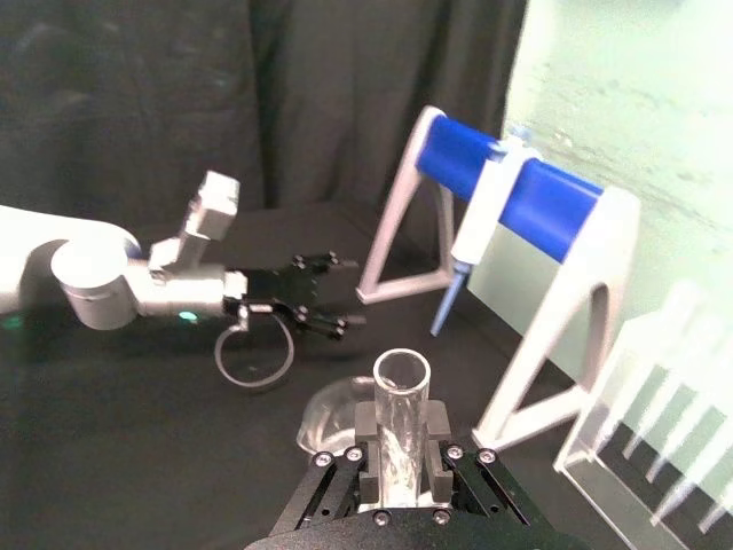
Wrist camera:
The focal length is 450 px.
range offset point (326,132) behind point (340,344) (cm): 28.2
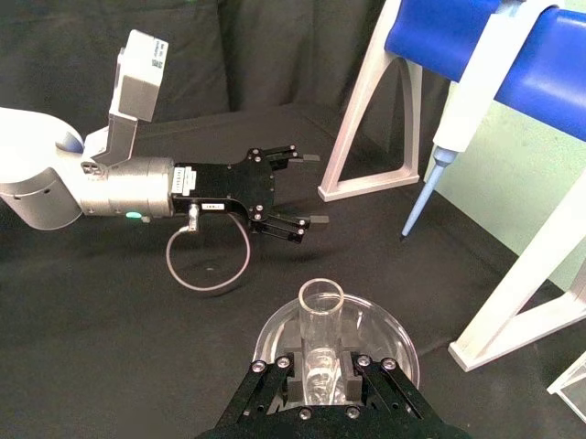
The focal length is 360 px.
range offset point (309,197) behind point (389,329) (cm): 33.0
